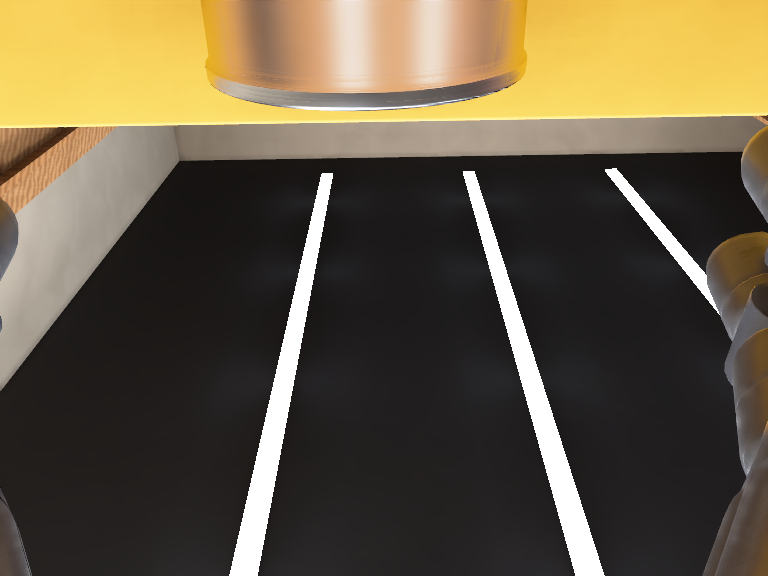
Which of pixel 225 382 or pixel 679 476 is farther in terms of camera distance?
pixel 225 382

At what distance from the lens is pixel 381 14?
0.328 feet

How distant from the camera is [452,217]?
17.633 feet

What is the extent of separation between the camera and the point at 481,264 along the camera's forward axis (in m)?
4.686

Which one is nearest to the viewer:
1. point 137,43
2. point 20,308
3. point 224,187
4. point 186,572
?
point 137,43

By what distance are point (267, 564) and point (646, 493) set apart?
1.608 metres

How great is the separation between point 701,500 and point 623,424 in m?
0.510

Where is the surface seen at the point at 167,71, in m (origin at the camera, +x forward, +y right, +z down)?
(0.163, -0.052, -0.052)

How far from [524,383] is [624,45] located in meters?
3.446

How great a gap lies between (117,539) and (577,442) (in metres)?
2.051

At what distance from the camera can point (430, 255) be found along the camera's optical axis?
481.6 cm

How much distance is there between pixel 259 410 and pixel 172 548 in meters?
0.854

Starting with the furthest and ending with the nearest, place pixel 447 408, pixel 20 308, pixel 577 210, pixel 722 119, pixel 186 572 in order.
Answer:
pixel 722 119 > pixel 577 210 > pixel 20 308 > pixel 447 408 > pixel 186 572

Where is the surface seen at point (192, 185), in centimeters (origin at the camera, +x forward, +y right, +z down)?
(607.5, -172.6, -92.4)

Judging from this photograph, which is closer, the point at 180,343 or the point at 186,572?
the point at 186,572

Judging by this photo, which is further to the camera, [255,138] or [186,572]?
[255,138]

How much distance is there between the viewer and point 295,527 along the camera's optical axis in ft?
9.051

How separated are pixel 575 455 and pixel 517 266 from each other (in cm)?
181.6

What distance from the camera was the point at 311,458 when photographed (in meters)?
3.096

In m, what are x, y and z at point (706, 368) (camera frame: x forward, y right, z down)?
(3.625, 1.735, 0.433)

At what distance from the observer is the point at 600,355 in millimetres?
3743

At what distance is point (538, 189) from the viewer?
19.190 feet

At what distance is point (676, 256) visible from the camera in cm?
467.3
